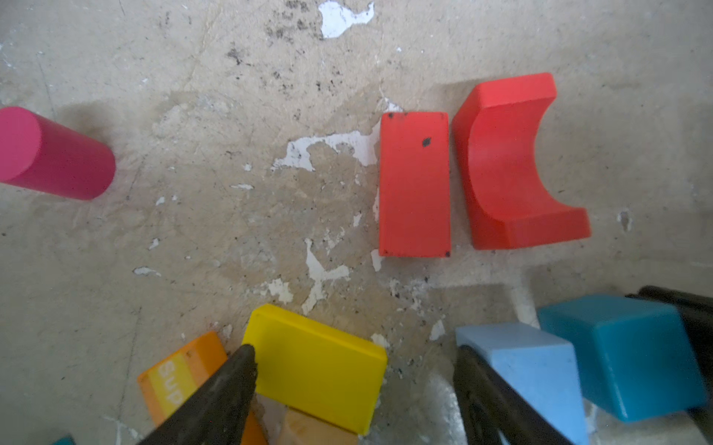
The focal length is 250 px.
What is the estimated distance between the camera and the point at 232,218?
12.3cm

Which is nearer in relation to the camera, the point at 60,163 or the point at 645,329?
the point at 645,329

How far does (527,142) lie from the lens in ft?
0.359

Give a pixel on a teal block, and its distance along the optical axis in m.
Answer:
(625, 355), 0.082 m

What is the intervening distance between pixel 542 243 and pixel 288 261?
0.340 feet

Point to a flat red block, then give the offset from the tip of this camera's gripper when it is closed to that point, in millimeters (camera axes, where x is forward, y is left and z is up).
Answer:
[415,185], offset (13, -27, 65)

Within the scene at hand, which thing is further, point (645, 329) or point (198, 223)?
point (198, 223)

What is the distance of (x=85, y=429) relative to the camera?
11.2cm

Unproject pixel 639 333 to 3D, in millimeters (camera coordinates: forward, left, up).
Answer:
(83, -94, -35)

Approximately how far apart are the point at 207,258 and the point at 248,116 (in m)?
0.070

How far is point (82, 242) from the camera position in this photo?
0.405 ft

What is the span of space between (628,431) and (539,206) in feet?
0.324

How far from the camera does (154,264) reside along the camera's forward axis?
0.397ft

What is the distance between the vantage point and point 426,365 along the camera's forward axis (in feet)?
0.365

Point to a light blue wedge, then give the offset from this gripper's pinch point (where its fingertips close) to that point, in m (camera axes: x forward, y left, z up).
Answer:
[533, 366], offset (-0.012, -0.060, 0.006)

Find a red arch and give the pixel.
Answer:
(509,165)

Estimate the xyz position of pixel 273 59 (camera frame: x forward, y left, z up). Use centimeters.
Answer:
(13.3, 4.3, 8.0)

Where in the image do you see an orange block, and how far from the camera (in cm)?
(181, 377), 10.0 cm

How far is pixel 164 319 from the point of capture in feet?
0.385

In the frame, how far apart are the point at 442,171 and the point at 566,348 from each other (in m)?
0.072

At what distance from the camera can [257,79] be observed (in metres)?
0.132

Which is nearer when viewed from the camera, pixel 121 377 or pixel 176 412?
pixel 176 412

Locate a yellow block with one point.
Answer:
[315,366]
